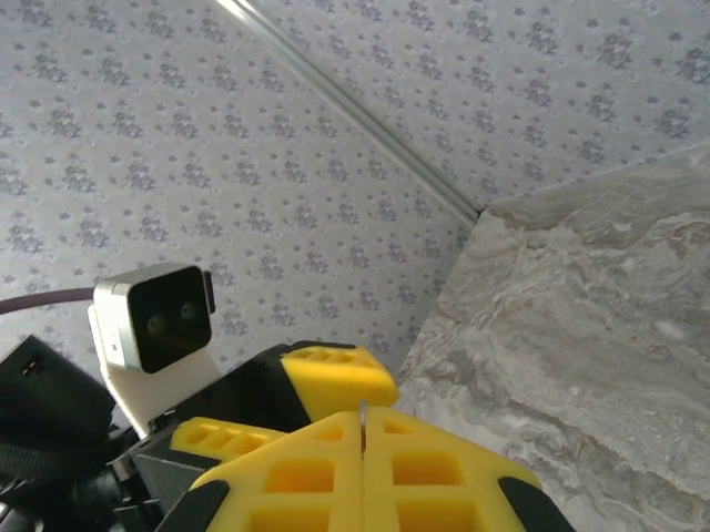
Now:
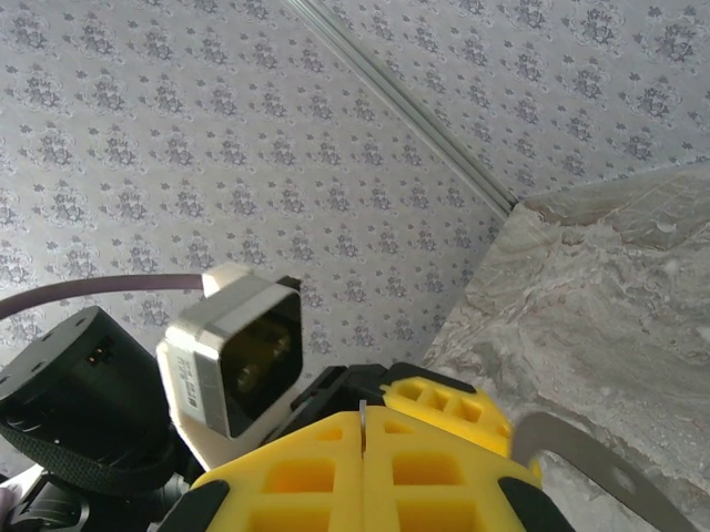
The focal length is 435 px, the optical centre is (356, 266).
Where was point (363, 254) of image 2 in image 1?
[333, 269]
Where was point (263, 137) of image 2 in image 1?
[226, 159]
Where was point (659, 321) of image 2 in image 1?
[620, 319]
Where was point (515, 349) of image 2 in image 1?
[487, 355]
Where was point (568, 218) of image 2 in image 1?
[531, 223]
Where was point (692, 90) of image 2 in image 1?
[634, 95]
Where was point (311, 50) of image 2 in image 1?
[270, 71]
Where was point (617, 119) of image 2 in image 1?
[569, 125]
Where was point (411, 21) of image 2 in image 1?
[366, 39]
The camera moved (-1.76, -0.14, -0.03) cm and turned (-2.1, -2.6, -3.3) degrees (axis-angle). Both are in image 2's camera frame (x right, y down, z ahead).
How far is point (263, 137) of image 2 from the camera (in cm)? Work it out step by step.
Same point in image 1: (226, 159)
Lens distortion: small
Corrected for the turn = (226, 159) rotated by (2.1, 2.6, 3.3) degrees = (253, 137)
Shift in x = 253 - 263 = -10 px
Pixels from centre = 253 - 356 = -103 px
Depth = (focal length × move right - pixels from centre × move ahead) / shift = (435 × (-1.76) - (-103) × (-0.03)) / (-10) = (-765.6 - 3.09) / (-10) = -768.69 / (-10) = 76.9 cm
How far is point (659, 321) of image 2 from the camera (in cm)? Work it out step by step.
Same point in image 1: (620, 319)
Lens distortion: small
Corrected for the turn = (620, 319) rotated by (2.1, 2.6, 3.3) degrees = (643, 320)
Shift in x = 643 - 659 = -16 px
Pixels from centre = 643 - 356 = 287 px
Depth = (focal length × move right - pixels from centre × move ahead) / shift = (435 × (-1.76) - 287 × (-0.03)) / (-16) = (-765.6 - (-8.61)) / (-16) = -756.99 / (-16) = 47.3 cm
